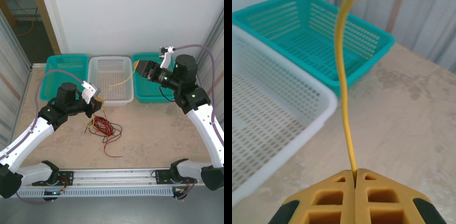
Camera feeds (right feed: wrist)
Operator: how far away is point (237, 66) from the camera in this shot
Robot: Approx. 46.0 centimeters
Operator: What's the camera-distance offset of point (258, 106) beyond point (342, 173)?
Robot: Approx. 32.8 centimeters
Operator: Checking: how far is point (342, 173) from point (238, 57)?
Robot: Approx. 46.7 centimeters
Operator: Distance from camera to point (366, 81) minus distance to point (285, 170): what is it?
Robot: Approx. 17.2 centimeters
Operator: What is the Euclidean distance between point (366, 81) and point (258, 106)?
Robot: Approx. 28.7 centimeters
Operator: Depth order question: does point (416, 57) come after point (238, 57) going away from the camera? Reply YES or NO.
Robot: YES
